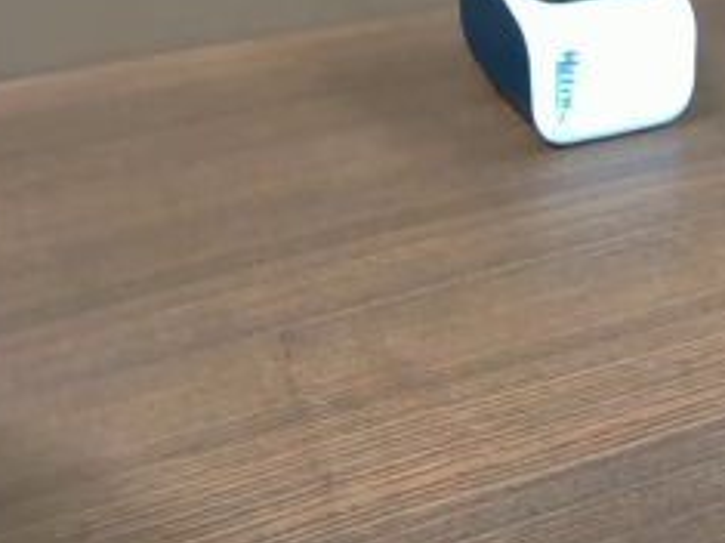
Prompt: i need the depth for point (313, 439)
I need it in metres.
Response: Point (313, 439) sits about 0.334 m away.

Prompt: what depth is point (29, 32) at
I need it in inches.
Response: 22.8 in.

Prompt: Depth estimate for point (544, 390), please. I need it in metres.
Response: That's 0.344 m.

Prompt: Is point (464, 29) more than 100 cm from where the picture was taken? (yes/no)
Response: No.

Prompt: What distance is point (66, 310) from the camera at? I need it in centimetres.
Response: Its depth is about 40.3 cm.

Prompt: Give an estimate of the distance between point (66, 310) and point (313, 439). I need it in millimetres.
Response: About 128 mm, straight-line.

